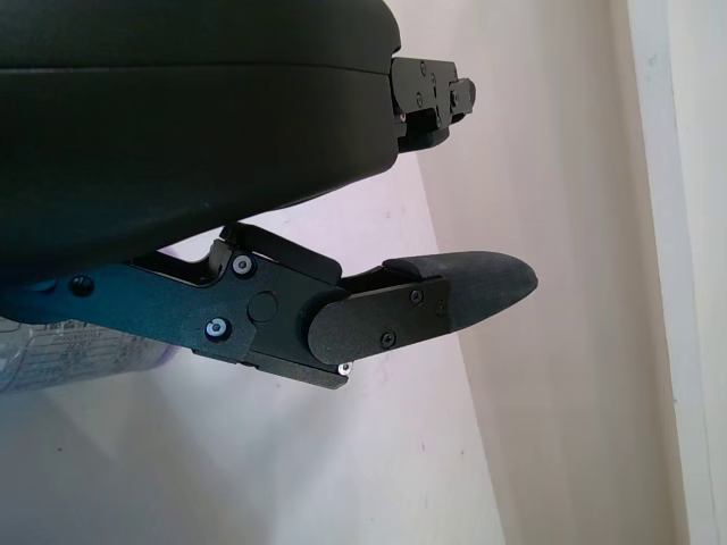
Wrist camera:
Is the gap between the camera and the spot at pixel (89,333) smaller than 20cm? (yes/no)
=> Yes.
